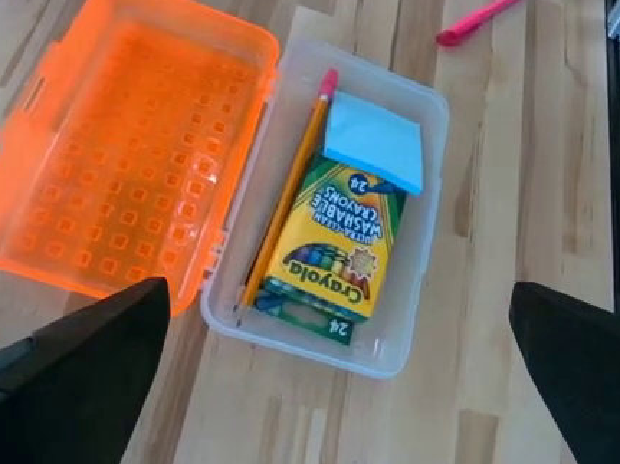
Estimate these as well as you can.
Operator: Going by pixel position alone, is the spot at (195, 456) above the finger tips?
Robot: No
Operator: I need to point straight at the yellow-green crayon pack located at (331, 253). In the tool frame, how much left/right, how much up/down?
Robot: Right 0.2 inches / down 2.6 inches
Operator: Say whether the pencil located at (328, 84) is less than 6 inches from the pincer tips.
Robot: No
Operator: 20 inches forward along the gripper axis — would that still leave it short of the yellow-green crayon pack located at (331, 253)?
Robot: No
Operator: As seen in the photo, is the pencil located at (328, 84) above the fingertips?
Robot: Yes
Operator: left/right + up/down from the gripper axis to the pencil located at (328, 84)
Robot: Right 0.2 inches / up 1.3 inches
